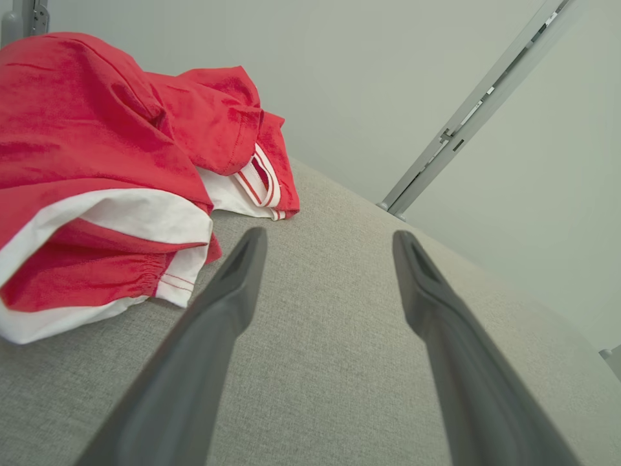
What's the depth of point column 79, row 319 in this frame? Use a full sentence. In camera coordinates, point column 79, row 319 has a depth of 16.0 centimetres.
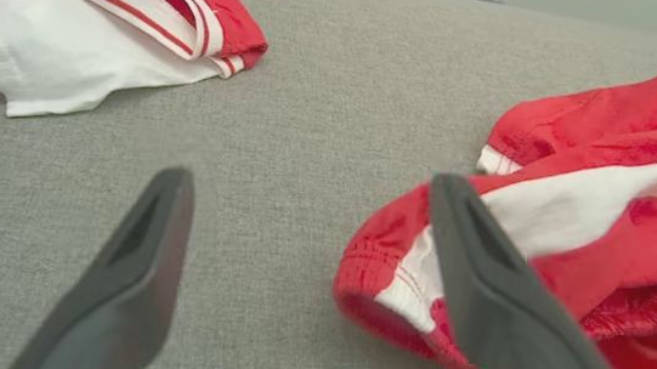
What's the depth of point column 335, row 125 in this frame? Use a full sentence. In camera coordinates, point column 335, row 125 has a depth of 32.3 centimetres.
